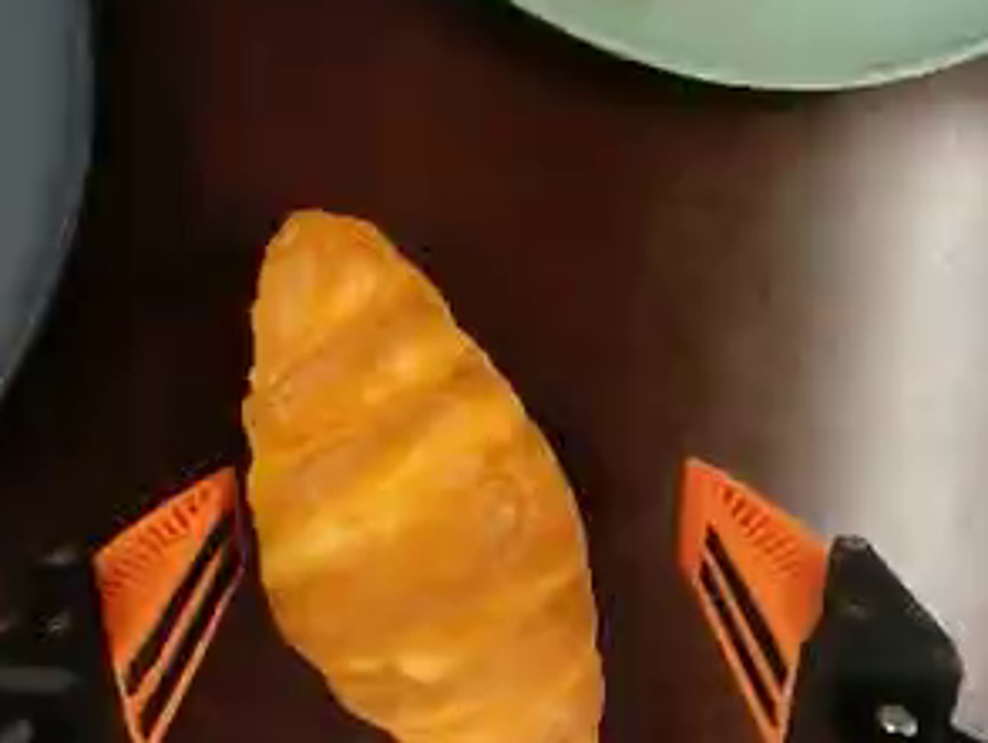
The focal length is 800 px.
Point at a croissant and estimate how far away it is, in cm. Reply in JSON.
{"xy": [411, 502], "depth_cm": 15.1}
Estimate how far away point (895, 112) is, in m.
0.20
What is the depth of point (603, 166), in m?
0.20
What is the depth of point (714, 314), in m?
0.20
